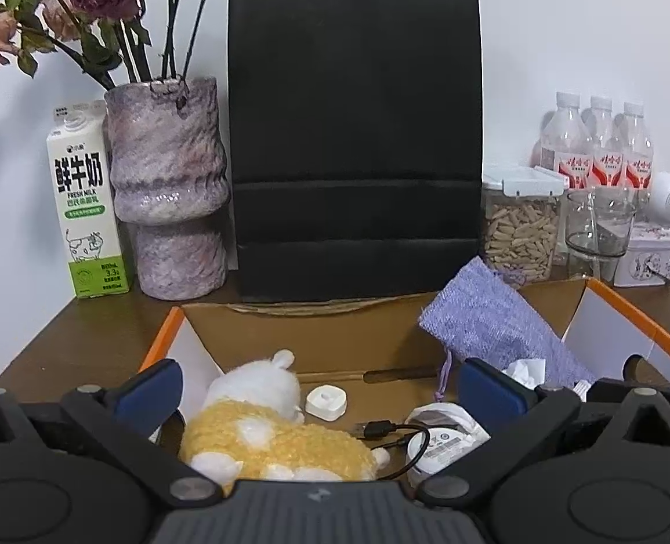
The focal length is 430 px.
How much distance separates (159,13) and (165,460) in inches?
20.93

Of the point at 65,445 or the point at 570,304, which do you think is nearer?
the point at 65,445

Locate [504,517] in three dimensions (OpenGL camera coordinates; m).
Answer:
(0.024, -0.034, -0.051)

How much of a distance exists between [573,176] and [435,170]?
206 mm

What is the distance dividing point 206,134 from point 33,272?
406 mm

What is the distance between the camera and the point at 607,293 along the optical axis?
293 mm

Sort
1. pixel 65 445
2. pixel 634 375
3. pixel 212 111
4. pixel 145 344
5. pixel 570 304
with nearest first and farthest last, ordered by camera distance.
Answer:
1. pixel 65 445
2. pixel 634 375
3. pixel 570 304
4. pixel 145 344
5. pixel 212 111

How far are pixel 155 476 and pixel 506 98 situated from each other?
57.0cm

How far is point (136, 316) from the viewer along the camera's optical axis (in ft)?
1.427

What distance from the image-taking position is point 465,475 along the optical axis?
0.063 meters

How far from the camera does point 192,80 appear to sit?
38.7 centimetres

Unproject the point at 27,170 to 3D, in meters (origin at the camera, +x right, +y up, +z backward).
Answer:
(-0.453, 0.147, -0.510)

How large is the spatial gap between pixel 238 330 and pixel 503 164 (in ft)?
1.311

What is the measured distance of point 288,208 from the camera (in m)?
0.433

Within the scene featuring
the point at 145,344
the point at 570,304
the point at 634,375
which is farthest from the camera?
the point at 145,344

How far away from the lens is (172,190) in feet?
1.347

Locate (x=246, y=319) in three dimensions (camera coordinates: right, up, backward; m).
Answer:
(-0.064, -0.035, -0.307)

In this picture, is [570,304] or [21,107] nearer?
[570,304]

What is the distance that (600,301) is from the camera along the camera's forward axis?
300mm

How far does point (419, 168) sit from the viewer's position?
1.382 feet

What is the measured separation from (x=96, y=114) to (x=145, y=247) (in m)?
0.169

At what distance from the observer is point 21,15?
30.3 centimetres

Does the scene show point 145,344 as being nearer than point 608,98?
Yes
